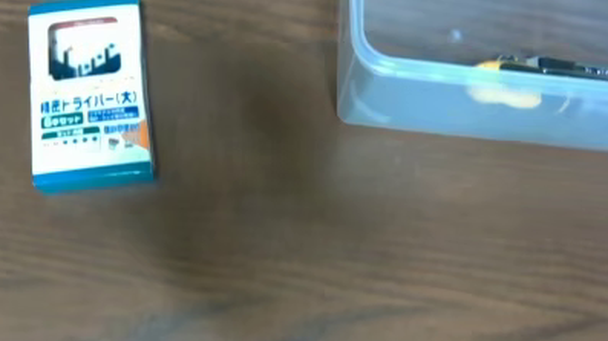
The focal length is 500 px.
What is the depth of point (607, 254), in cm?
32.5
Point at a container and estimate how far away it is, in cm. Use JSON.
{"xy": [449, 6], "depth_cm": 36.9}
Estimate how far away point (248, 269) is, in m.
0.322
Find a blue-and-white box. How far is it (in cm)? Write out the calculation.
Location: (89, 98)
Edge pixels: (30, 98), (146, 88)
Size in pixels = sqrt((146 - 30)^2 + (98 - 88)^2) = 116 px
Physical size ≈ 7.7 cm
Distance = focal length * physical size / size in pixels = 500 * 7.7 / 116 = 33.2 cm
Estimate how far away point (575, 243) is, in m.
0.327
